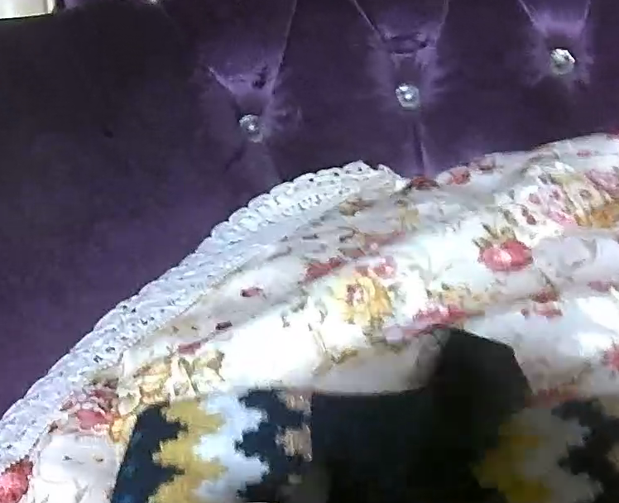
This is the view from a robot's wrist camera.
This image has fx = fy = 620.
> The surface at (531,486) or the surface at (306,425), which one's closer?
The surface at (531,486)
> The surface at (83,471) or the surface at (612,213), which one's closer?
The surface at (83,471)
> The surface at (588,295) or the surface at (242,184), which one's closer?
The surface at (588,295)
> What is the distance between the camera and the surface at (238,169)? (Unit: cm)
About 37.9 cm
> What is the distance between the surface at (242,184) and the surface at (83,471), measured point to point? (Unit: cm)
About 22.0 cm
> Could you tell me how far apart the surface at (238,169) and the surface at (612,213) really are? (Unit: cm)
About 22.0 cm
